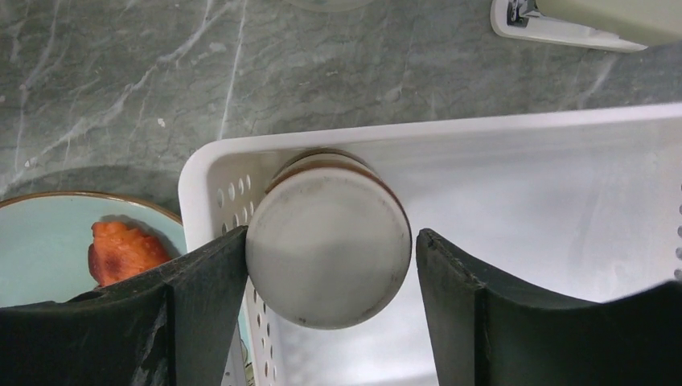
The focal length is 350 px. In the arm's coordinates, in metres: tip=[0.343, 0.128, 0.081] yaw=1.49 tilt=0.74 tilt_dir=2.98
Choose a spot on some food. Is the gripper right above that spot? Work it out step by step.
Food: at (126, 252)
Spot straight below the gripper: (333, 235)
Offset right in the image ≈ -0.110 m
Offset up in the image ≈ -0.019 m
Image right, in the arm's axes = (cos(yaw), sin(yaw)) = (cos(1.49), sin(1.49)) = (0.081, 0.997)
Image up, in the arm's axes = (-sin(yaw), cos(yaw)) = (-0.997, 0.081)
Move = offset right × image right + offset up × image up = -0.110 × (0.081, 0.997) + (-0.019) × (-0.997, 0.081) = (0.010, -0.111) m
New position = tip + move = (0.343, 0.128) + (0.010, -0.111) = (0.353, 0.017) m
Length of the move = √(0.010² + (-0.111)²) = 0.111 m
Lined up (within 0.02 m)? 0.111 ≥ 0.02, so no
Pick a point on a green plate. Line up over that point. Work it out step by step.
Green plate: at (46, 219)
Spot straight below the gripper: (333, 235)
Offset right in the image ≈ -0.157 m
Offset up in the image ≈ -0.002 m
Image right, in the arm's axes = (cos(yaw), sin(yaw)) = (cos(1.49), sin(1.49)) = (0.081, 0.997)
Image up, in the arm's axes = (-sin(yaw), cos(yaw)) = (-0.997, 0.081)
Move = offset right × image right + offset up × image up = -0.157 × (0.081, 0.997) + (-0.002) × (-0.997, 0.081) = (-0.011, -0.157) m
New position = tip + move = (0.343, 0.128) + (-0.011, -0.157) = (0.332, -0.029) m
Length of the move = √((-0.011)² + (-0.157)²) = 0.157 m
Lined up before moving (within 0.02 m)? 0.157 ≥ 0.02, so no
